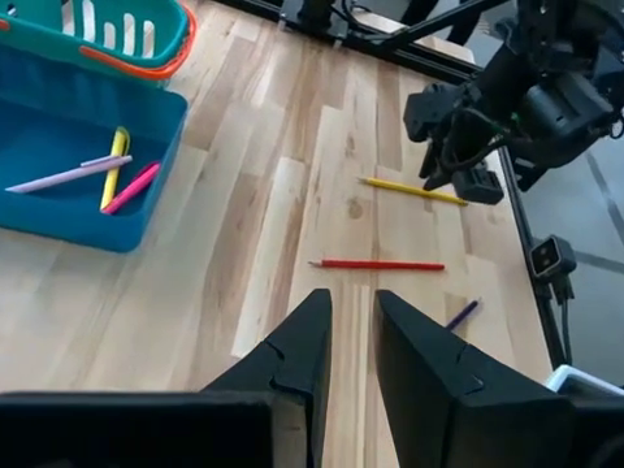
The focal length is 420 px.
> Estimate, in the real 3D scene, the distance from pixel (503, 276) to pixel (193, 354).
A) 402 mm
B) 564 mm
A
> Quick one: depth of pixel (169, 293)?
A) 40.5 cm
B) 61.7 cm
A
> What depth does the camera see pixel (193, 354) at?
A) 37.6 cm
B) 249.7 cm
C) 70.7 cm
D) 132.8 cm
A
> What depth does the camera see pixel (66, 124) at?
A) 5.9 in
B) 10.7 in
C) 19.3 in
C
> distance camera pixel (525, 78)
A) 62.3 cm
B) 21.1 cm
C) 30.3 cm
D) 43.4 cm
D
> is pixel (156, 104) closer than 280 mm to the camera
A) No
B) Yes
A
